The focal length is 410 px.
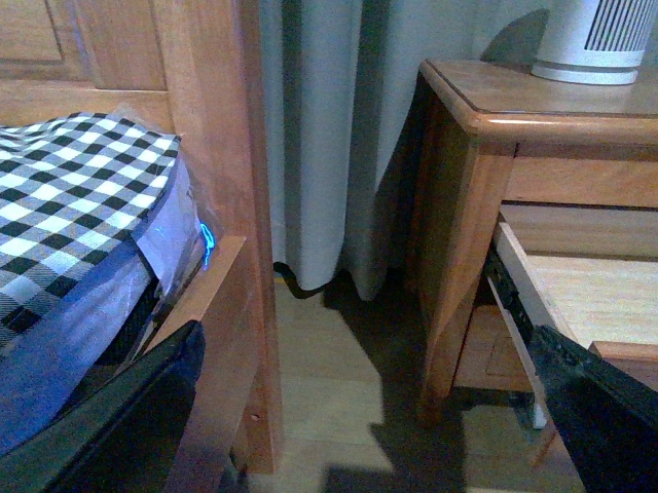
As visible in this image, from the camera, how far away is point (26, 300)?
0.605ft

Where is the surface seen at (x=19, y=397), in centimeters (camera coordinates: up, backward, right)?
(-6.5, -18.1, -13.8)

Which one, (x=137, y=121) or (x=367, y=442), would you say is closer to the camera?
(x=137, y=121)

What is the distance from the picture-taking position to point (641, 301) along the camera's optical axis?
1.278 feet

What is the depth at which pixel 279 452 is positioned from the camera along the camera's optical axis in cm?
60.0

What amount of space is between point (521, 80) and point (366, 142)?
293mm

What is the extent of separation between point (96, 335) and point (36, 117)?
0.733 ft

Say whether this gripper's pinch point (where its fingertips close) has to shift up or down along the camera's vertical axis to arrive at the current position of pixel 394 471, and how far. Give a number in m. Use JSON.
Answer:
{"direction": "down", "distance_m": 0.296}

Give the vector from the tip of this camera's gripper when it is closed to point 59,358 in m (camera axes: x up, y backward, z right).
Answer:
(-0.031, -0.096, -0.140)

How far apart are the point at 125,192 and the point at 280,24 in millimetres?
524

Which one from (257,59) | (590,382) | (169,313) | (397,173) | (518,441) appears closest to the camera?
(590,382)

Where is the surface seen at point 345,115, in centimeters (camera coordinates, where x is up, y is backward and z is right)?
(24.6, -73.5, 3.1)

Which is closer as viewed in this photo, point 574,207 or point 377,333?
point 574,207

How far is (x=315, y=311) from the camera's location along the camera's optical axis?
0.862 metres

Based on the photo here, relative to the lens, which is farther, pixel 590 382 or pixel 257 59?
pixel 257 59

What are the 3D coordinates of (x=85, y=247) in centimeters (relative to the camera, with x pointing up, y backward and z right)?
(0.3, -21.5, -12.8)

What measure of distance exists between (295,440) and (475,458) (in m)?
0.270

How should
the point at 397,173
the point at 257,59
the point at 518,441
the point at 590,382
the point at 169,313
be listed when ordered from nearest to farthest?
the point at 590,382 < the point at 169,313 < the point at 257,59 < the point at 518,441 < the point at 397,173

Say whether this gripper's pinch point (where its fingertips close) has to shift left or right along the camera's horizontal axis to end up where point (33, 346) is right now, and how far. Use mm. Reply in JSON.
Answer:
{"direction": "left", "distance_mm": 145}

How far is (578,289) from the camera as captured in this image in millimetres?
396

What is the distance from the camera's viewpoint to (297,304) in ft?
2.892

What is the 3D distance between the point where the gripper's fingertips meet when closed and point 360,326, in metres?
0.737

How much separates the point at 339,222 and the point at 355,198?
0.201 ft

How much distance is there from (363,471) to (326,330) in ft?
0.938

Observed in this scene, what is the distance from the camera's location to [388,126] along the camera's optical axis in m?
0.717

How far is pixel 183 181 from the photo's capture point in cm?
31.7

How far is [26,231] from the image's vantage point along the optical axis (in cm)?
20.9
